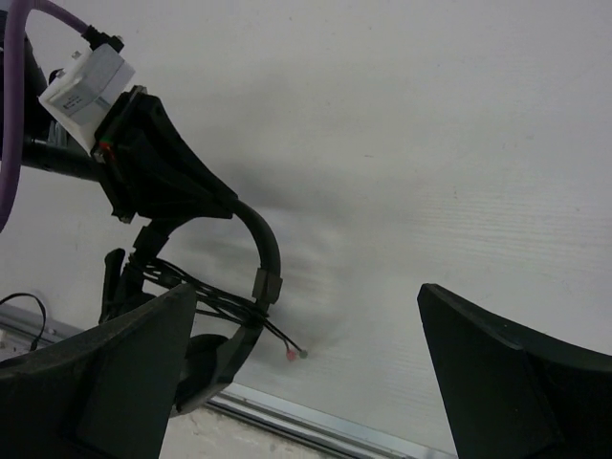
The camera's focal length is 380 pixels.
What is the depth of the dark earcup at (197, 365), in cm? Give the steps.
Real size ≈ 5.2 cm
Endpoints: (184, 398), (210, 335)
Size in pixels = √((210 - 184)² + (398 - 335)²) = 68 px
Depth = focal length · real size / size in pixels = 380 · 5.2 / 68 = 29.1 cm
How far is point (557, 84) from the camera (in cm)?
33.9
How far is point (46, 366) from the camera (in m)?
0.07
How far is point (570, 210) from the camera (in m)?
0.32
